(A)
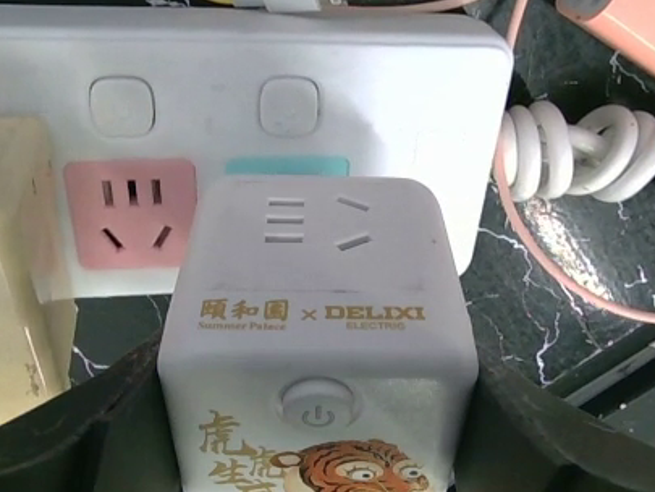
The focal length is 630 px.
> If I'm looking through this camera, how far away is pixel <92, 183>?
about 16.6 cm
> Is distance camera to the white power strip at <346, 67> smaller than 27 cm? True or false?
true
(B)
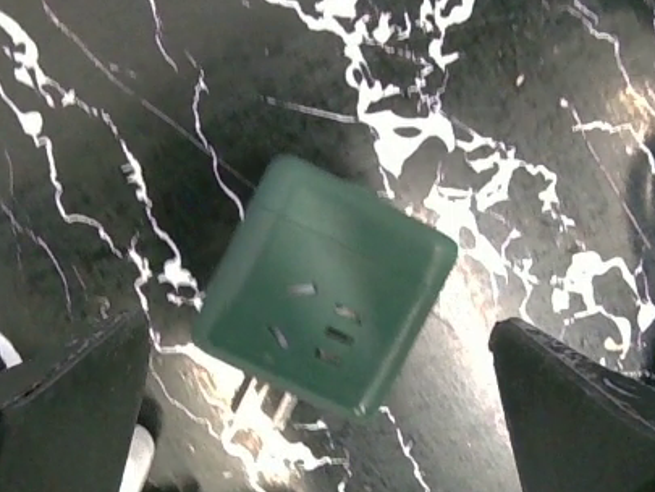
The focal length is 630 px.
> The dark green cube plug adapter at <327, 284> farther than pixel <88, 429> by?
about 5.0 cm
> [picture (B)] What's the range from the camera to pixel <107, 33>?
about 20.9 cm
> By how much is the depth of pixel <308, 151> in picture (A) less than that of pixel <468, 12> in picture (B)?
4.2 cm
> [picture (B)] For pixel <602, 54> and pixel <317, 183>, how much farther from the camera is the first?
about 5.8 cm
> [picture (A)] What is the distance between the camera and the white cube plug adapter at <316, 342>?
about 10.5 cm
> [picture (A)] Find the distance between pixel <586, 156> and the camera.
about 19.9 cm
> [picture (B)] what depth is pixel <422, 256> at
about 16.3 cm
